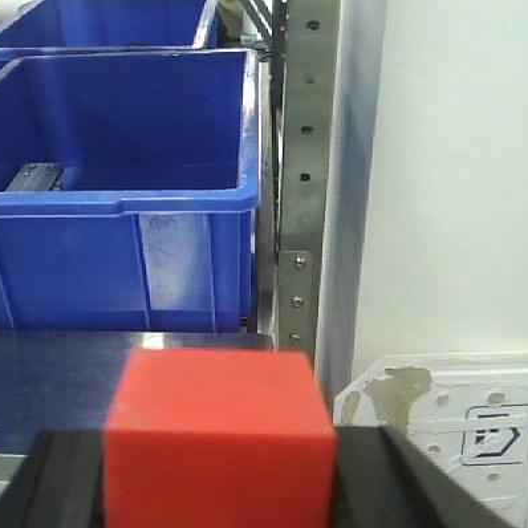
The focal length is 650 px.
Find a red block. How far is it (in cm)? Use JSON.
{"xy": [222, 439], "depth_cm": 8.8}
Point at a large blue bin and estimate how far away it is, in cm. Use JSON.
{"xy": [139, 247], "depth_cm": 57.6}
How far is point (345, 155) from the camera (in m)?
0.807
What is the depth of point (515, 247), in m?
0.770
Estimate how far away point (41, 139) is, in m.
0.958
